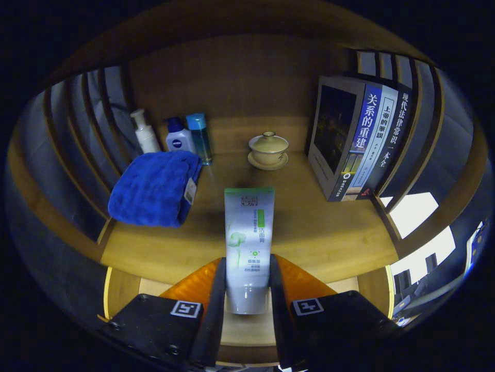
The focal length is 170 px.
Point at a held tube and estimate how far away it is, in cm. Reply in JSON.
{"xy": [248, 242], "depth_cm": 12.3}
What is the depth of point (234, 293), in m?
0.11
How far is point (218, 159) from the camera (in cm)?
42.7
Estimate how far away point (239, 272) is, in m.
0.12
